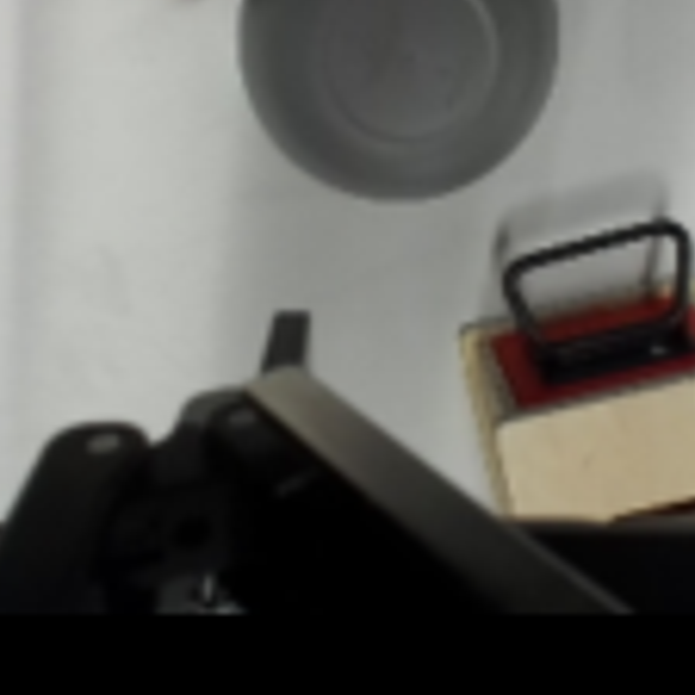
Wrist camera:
Input: Range to the spot at pixel column 561, row 331? No need to be exact. Use a full sentence.
Output: In this image, the depth of the spot at pixel column 561, row 331 is roughly 442 mm.
Input: I need the actual distance from the spot at pixel column 232, row 294 to the spot at pixel column 629, row 71, not the on-screen one. No need to be exact. Use a full sentence.
Output: distance from the spot at pixel column 232, row 294 to the spot at pixel column 629, row 71 is roughly 262 mm
Input: need distance the spot at pixel column 561, row 331 to the spot at pixel column 102, row 288
No need to be exact. Use a full sentence.
Output: The straight-line distance between the spot at pixel column 561, row 331 and the spot at pixel column 102, row 288 is 272 mm.
Input: What's the distance to the spot at pixel column 629, row 71 from the camera position? No need to be exact. Use a full sentence.
Output: The spot at pixel column 629, row 71 sits 396 mm from the camera.
Input: How far is the spot at pixel column 530, row 226 from the spot at pixel column 629, row 127? No need to be exact. Use a full sentence.
Output: The 3D distance between the spot at pixel column 530, row 226 and the spot at pixel column 629, row 127 comes to 79 mm.
Input: More than 340 mm between the camera and the spot at pixel column 375, row 232? Answer yes or no.
Output: yes
